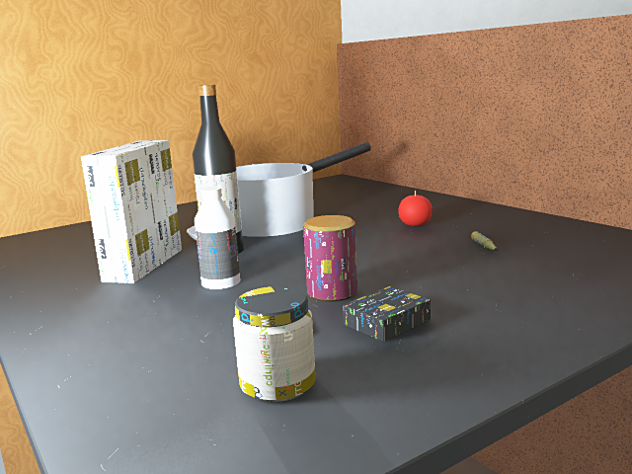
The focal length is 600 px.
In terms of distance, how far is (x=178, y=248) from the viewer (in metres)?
1.112

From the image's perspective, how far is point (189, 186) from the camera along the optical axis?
1522mm

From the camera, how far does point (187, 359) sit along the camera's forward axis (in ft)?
2.294

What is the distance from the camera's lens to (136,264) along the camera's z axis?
0.969m

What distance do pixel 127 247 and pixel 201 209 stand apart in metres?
0.147

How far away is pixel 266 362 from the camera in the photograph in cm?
58.5

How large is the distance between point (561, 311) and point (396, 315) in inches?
8.87

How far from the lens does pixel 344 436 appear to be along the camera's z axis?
543 millimetres

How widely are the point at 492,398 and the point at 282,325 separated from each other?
0.219 meters

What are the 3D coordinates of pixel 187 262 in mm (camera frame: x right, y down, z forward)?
(-230, 45, 1055)

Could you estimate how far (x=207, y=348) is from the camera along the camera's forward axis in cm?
72.6

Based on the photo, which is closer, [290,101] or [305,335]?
[305,335]

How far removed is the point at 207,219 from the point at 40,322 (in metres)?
0.276

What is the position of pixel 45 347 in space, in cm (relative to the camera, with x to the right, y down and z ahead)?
(-34.5, 14.1, 75.0)

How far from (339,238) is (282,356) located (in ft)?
0.886

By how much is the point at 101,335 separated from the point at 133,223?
0.237 metres

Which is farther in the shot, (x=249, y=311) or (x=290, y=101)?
(x=290, y=101)

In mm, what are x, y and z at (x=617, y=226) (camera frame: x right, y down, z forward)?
(559, -19, 1126)

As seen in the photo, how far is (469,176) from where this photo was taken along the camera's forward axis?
4.567 ft

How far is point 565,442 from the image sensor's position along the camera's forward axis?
132.4cm
